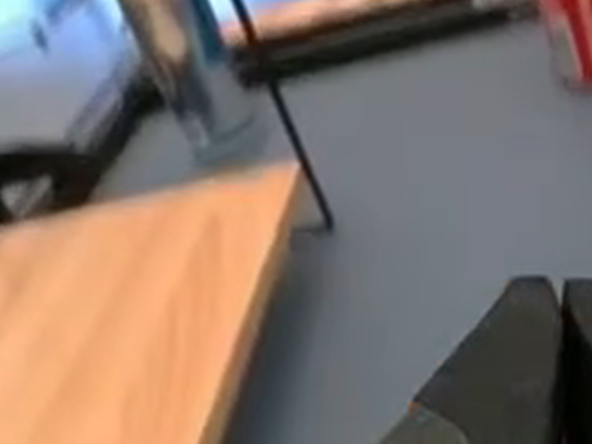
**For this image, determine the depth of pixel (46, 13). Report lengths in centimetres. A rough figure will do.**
Estimated at 401 cm.

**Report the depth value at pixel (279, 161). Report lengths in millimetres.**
It's about 654 mm away.

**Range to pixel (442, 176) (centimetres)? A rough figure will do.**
Somewhere near 56 cm.

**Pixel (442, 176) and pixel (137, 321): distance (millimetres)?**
That's roughly 198 mm.

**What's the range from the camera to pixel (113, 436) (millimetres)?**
About 394 mm.

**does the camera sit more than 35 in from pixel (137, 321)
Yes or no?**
No.

